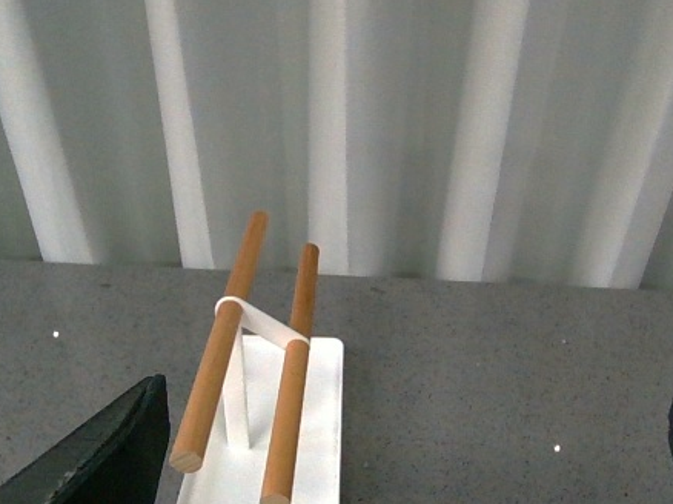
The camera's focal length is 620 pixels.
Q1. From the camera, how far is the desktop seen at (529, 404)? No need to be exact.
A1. 50 centimetres

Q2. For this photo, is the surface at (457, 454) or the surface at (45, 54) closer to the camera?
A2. the surface at (457, 454)

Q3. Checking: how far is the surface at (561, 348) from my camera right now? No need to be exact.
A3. 57 centimetres

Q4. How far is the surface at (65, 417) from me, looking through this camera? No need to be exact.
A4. 48 centimetres

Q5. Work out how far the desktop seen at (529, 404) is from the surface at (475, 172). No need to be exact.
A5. 23 centimetres

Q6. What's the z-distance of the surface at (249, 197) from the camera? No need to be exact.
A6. 66 centimetres

